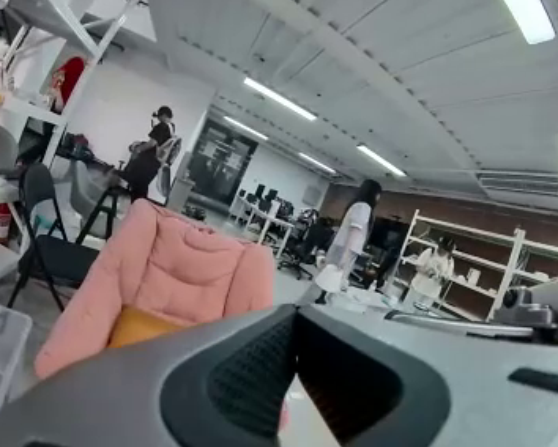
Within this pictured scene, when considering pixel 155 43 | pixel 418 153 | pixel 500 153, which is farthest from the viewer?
pixel 418 153

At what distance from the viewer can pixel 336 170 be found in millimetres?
5278

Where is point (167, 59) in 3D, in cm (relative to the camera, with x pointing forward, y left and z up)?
(352.2, 207.8, 292.1)

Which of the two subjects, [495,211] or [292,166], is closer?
[495,211]

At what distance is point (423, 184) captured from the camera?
4679 millimetres

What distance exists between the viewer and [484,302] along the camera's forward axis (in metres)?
2.901

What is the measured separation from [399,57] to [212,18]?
7.831 feet

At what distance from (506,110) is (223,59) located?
4.122m

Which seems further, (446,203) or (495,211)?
(446,203)

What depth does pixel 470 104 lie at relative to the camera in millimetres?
1993

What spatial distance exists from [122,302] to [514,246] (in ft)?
13.999

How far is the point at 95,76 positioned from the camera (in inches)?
134.44

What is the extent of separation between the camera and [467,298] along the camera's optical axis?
3155 millimetres

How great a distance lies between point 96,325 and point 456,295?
14.599 ft

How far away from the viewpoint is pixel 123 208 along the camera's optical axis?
353.3 cm

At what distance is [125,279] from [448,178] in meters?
5.128

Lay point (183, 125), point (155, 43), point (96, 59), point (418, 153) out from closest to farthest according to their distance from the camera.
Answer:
point (96, 59) < point (155, 43) < point (418, 153) < point (183, 125)

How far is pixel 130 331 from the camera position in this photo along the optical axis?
0.617 meters

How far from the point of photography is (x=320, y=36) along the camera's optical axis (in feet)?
6.198

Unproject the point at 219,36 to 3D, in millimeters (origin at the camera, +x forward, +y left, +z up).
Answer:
(2758, 892, 2635)

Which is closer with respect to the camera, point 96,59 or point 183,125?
point 96,59

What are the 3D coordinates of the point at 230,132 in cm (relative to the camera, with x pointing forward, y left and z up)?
(502.2, 109.3, 200.2)

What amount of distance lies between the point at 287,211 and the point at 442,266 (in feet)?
9.938
